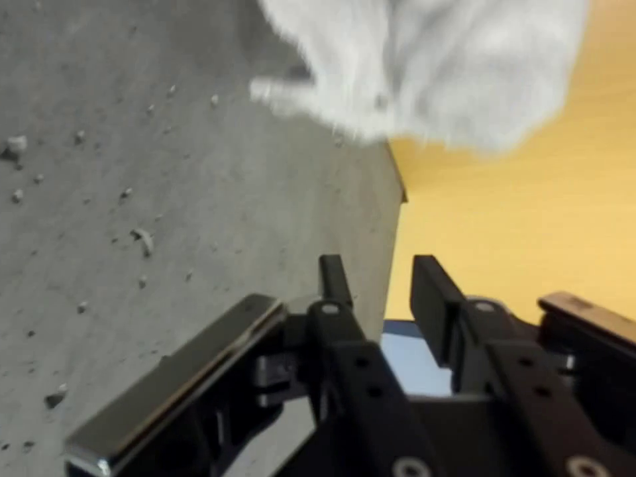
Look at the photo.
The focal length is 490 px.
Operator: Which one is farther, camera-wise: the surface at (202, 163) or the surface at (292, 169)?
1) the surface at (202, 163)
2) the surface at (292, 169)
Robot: 2
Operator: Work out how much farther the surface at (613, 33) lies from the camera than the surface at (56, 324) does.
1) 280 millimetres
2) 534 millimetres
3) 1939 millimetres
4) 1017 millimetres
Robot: 1
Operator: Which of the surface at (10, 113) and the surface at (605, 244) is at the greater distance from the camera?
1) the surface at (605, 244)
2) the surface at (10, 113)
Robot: 1
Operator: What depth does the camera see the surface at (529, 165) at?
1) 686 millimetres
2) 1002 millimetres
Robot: 1
